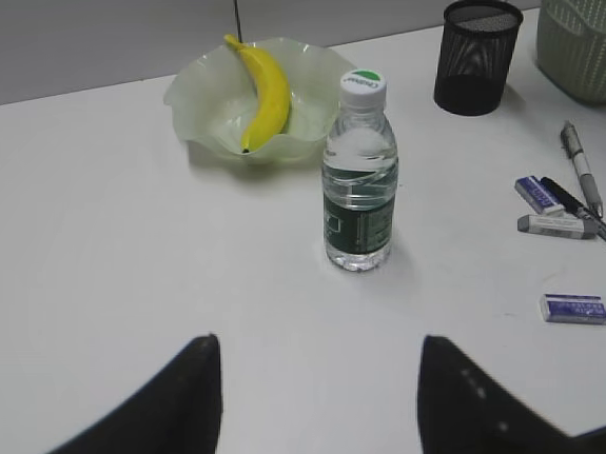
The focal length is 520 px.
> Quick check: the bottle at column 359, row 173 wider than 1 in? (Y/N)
Y
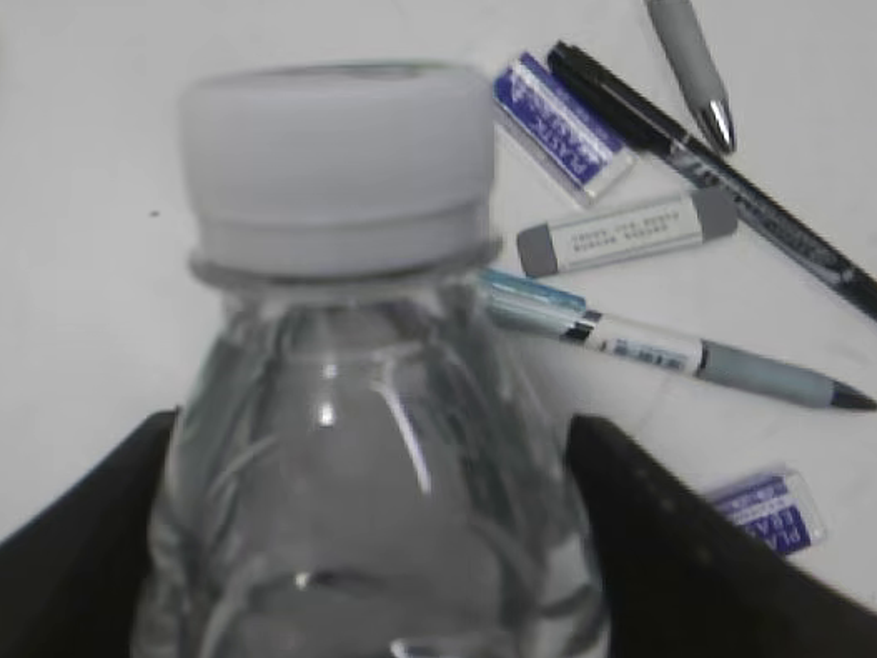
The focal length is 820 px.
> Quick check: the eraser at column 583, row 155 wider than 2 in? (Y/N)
N
